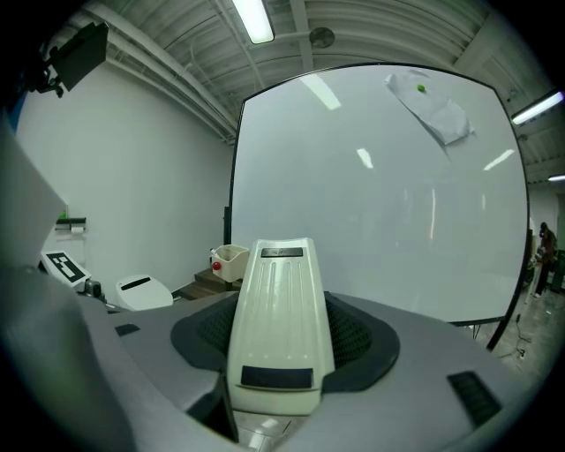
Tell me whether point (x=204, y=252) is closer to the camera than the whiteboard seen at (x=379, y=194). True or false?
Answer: False.
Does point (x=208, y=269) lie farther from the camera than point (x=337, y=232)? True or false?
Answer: True.
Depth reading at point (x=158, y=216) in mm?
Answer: 1254
